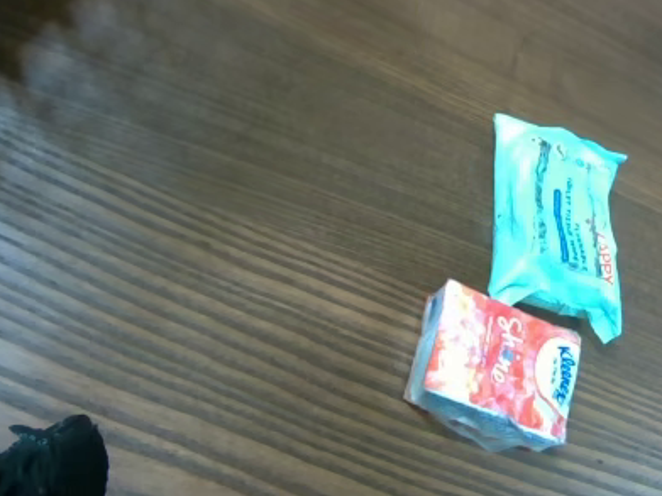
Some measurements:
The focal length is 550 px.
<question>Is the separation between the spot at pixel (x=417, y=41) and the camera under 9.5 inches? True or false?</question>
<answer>false</answer>
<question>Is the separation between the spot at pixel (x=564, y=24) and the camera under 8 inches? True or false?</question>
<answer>false</answer>
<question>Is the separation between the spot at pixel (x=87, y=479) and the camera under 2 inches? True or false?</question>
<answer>false</answer>
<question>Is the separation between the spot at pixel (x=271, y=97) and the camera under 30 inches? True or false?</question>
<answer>true</answer>
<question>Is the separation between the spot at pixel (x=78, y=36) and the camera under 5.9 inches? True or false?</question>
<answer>false</answer>
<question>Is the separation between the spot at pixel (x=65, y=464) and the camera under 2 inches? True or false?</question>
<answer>false</answer>
